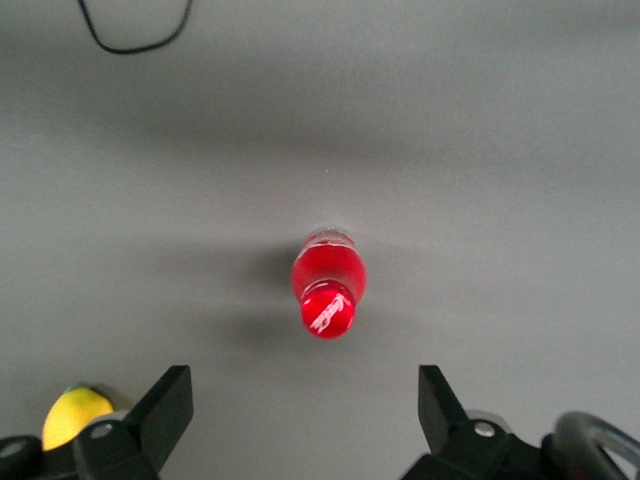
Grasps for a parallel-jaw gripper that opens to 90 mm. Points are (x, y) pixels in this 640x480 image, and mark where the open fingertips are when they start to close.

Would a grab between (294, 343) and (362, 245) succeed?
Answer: Yes

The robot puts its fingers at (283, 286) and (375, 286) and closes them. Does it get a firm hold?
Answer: Yes

